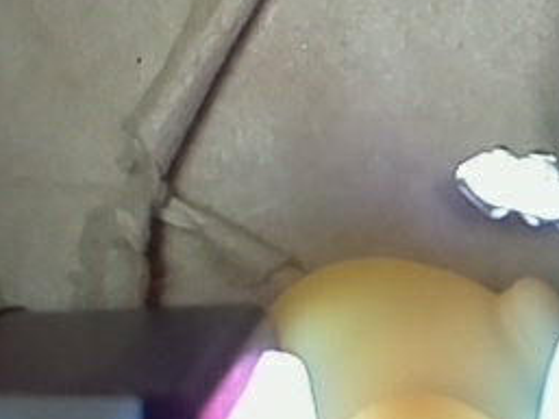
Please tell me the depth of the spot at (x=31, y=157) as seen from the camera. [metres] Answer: 0.079 metres.
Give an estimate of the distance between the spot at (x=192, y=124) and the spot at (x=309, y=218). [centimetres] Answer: roughly 1.6 centimetres
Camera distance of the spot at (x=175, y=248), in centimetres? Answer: I'd estimate 7.7 centimetres.
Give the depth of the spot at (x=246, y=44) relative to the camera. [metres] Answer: I'd say 0.075 metres.
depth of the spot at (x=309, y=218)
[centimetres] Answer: Estimated at 7.5 centimetres.
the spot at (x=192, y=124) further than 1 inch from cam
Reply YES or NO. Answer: YES
